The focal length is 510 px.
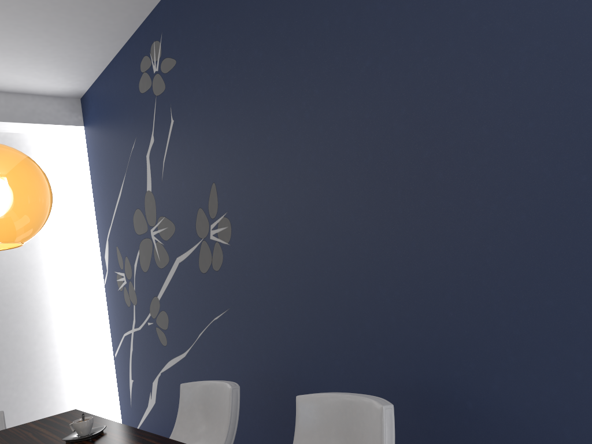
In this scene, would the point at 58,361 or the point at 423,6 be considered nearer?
the point at 423,6

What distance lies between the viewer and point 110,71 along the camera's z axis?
15.4 ft

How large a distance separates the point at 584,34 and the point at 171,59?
113 inches

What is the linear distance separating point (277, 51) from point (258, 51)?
0.57 ft

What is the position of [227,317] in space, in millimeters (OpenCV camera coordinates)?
(-453, 633, 3392)

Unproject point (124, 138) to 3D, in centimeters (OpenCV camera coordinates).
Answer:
(-152, -74, 453)

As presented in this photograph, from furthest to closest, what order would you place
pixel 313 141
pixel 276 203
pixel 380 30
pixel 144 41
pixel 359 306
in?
pixel 144 41 > pixel 276 203 > pixel 313 141 > pixel 359 306 > pixel 380 30

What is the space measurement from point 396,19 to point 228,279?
6.27ft

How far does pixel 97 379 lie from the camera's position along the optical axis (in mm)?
5239

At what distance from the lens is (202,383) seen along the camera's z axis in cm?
291

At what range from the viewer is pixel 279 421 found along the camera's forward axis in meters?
3.02

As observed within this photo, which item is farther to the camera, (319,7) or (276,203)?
(276,203)

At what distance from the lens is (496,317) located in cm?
192

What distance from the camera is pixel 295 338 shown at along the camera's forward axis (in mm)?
2855

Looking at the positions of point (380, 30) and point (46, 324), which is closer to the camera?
point (380, 30)

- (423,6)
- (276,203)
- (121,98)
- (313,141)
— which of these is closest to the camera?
(423,6)

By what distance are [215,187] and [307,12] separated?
1.30 m

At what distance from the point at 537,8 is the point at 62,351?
500 centimetres

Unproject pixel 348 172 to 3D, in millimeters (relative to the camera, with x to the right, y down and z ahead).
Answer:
(251, -237, 2462)

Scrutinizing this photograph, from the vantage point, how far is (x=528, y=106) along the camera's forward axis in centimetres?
178

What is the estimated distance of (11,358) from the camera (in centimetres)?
480

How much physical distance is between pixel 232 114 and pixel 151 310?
6.51ft

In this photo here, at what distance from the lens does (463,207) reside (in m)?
2.00
